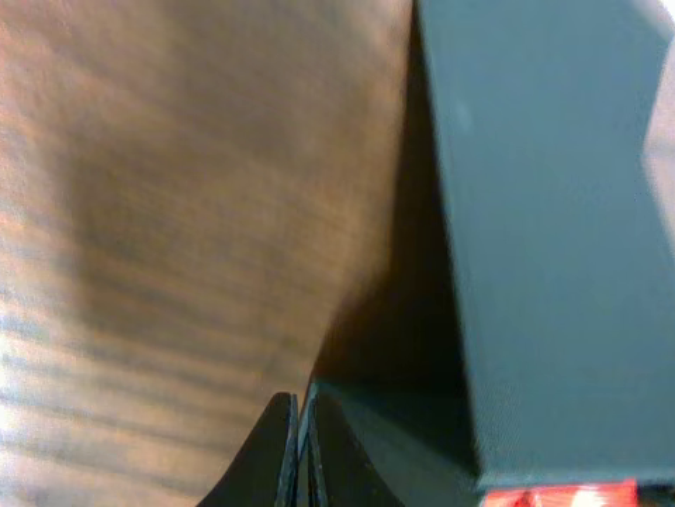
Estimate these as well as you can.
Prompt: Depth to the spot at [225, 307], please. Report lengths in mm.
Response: about 159 millimeters

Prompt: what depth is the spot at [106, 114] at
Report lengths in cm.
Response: about 13.0 centimeters

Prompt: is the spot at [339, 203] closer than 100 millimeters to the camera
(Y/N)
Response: N

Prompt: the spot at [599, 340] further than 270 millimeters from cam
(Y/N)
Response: N

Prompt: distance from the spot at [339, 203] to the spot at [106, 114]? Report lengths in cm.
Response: about 8.9 centimeters

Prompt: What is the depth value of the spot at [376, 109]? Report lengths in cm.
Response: about 18.7 centimeters

